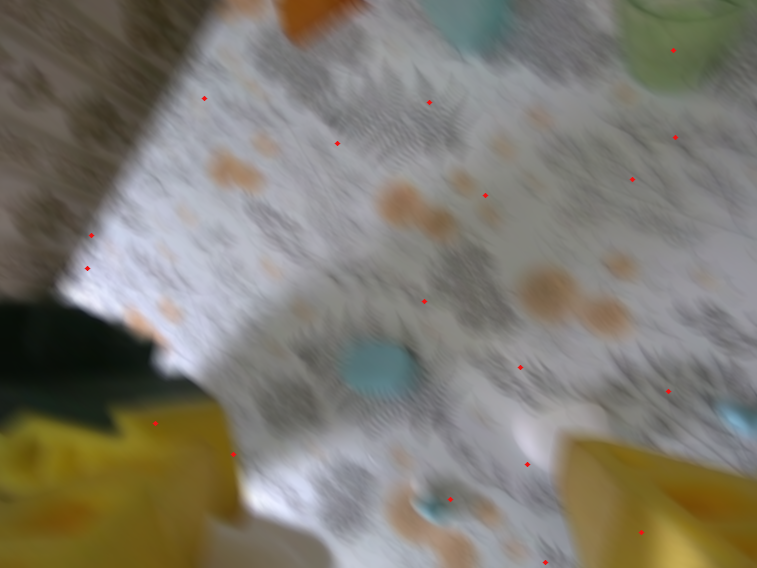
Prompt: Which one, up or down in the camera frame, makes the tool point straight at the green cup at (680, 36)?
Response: Up

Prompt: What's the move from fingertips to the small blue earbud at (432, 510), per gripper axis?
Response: 3.6cm right, then 21.7cm down, then 16.2cm forward

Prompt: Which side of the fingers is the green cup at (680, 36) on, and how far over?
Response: 17.7cm right

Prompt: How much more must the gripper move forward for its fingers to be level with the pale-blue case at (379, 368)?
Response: 22.7cm

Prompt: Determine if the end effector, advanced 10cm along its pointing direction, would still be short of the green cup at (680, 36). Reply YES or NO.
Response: YES

